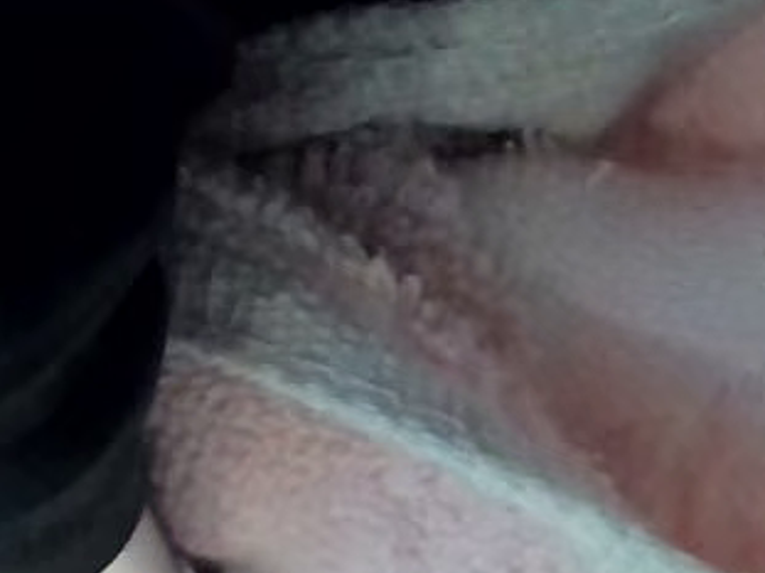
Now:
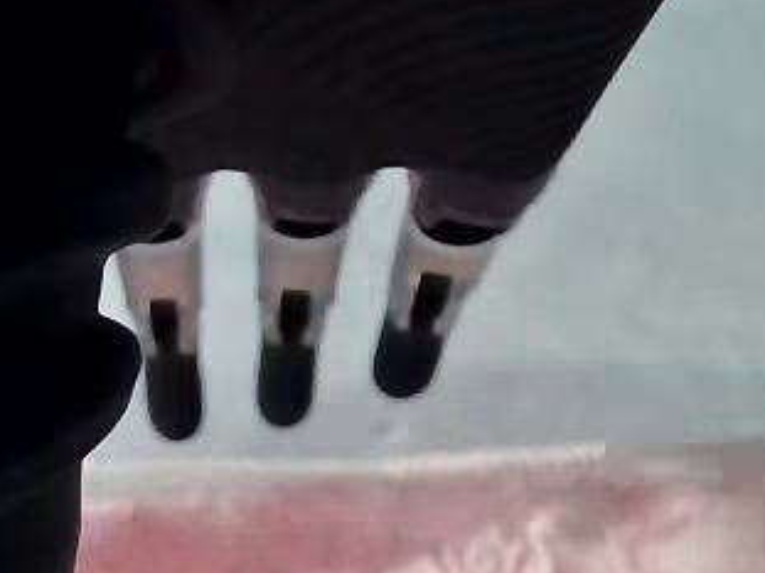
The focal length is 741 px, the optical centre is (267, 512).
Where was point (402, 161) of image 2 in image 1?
on the gripper
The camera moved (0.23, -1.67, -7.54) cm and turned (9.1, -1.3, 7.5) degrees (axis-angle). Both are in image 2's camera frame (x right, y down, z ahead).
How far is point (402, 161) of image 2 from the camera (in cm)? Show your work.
Same point in image 1: it moves with the camera, so can't triangulate
Depth by eye ≈ 8.3 cm
